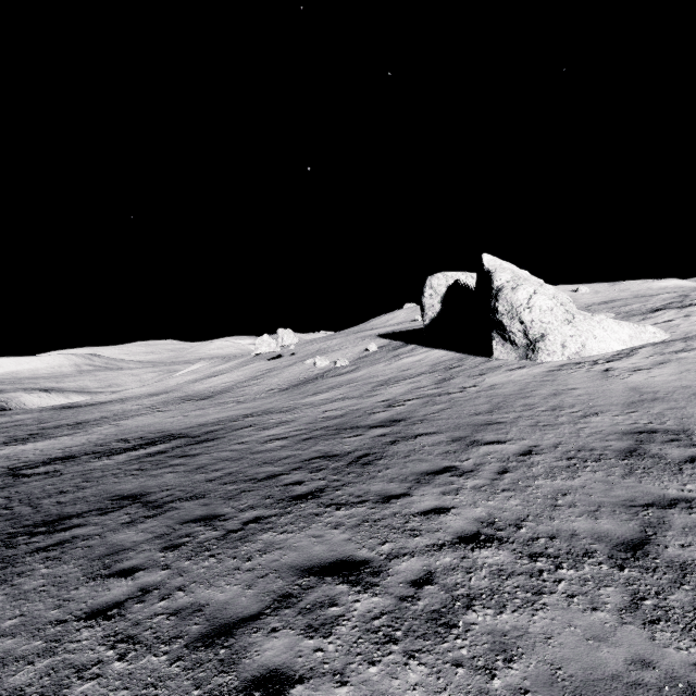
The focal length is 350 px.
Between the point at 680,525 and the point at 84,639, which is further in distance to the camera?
the point at 680,525

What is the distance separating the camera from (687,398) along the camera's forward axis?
11.3 metres

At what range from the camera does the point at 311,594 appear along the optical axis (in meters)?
4.96

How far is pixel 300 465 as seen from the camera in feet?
35.7

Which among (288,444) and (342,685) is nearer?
(342,685)

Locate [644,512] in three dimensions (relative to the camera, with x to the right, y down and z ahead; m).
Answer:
(5.04, 2.80, 5.91)

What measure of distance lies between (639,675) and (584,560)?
1.76 metres

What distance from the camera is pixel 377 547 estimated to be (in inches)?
231

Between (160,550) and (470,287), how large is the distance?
102ft

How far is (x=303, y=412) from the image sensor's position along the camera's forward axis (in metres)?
20.7

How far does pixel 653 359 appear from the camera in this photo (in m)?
16.4

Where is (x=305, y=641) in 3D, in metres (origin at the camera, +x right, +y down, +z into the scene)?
(-0.51, 3.51, 4.17)

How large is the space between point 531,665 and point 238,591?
395 centimetres

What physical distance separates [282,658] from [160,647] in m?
1.67

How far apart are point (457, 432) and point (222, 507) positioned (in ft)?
24.4

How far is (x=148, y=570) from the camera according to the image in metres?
6.21

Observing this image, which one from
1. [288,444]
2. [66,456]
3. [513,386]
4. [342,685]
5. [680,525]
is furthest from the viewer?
[66,456]

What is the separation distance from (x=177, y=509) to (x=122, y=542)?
1.50m

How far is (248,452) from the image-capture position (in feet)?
45.0

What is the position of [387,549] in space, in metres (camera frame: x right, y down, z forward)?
(0.66, 3.35, 5.78)

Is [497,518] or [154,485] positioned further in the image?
[154,485]

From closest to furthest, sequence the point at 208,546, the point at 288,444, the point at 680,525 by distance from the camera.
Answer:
the point at 680,525 → the point at 208,546 → the point at 288,444

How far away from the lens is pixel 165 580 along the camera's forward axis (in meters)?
5.83
